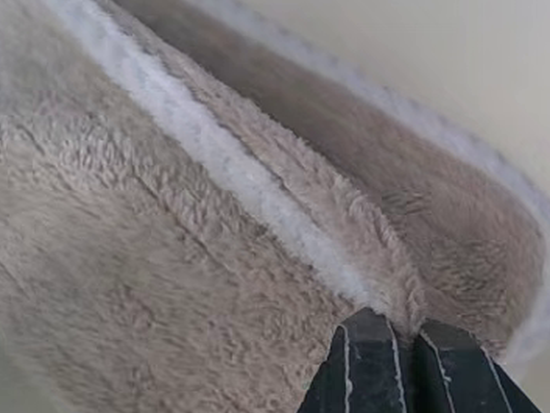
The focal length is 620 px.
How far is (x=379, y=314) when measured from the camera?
0.089 m

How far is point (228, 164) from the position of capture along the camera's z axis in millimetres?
114

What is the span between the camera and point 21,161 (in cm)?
15.1

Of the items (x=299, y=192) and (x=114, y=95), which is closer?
(x=299, y=192)

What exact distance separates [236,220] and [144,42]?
0.041m

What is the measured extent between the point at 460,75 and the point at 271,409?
0.112 metres

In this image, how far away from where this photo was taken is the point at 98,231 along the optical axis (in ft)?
0.447

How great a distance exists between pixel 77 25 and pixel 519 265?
0.113m

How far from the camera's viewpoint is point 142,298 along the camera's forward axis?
0.127 m

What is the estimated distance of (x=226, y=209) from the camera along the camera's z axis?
12.5 cm

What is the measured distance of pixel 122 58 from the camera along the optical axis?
0.447 feet

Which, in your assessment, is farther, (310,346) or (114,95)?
(114,95)

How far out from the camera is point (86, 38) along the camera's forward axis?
15.0 centimetres

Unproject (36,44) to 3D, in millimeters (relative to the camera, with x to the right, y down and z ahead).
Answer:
(-58, -39, 163)

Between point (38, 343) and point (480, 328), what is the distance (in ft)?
0.306

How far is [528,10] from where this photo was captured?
7.21 inches

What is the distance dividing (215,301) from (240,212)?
18 millimetres

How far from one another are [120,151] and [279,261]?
0.152ft

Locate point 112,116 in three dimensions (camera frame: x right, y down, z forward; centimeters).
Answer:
(-3.6, -2.0, 14.5)

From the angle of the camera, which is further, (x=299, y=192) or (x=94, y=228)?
(x=94, y=228)

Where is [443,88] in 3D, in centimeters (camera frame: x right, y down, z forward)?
(4.7, -3.3, 17.2)
